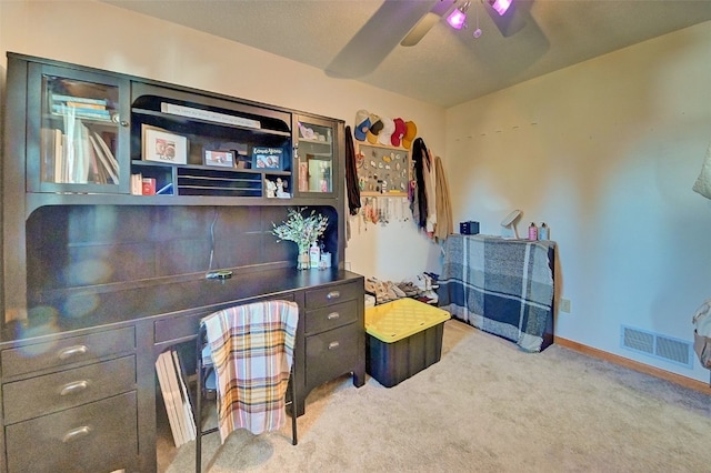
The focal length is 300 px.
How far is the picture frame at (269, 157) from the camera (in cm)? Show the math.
Endpoints: (251, 158), (283, 158)
Actual span ≈ 22.3 cm
Span in pixels = 283 - 251 = 32 px
Distance from the camera = focal length * actual span / span in pixels = 300 * 22.3 / 32 = 209.1 cm
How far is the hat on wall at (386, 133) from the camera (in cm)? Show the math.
Endpoints: (388, 118), (384, 145)
Actual span ≈ 28.3 cm
Span in pixels = sqrt((388 - 384)^2 + (145 - 118)^2) = 27 px
Distance from the camera = focal length * actual span / span in pixels = 300 * 28.3 / 27 = 314.4 cm
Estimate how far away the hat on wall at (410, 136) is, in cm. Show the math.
Endpoints: (412, 121), (407, 149)
Actual span ≈ 31.0 cm
Span in pixels = sqrt((412 - 407)^2 + (149 - 121)^2) = 28 px
Distance from the camera = focal length * actual span / span in pixels = 300 * 31.0 / 28 = 332.1 cm
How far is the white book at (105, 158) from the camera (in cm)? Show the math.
Endpoints: (94, 132), (117, 184)
Actual span ≈ 28.5 cm
Span in pixels = sqrt((117 - 94)^2 + (184 - 132)^2) = 57 px
Distance from the camera = focal length * actual span / span in pixels = 300 * 28.5 / 57 = 150.0 cm
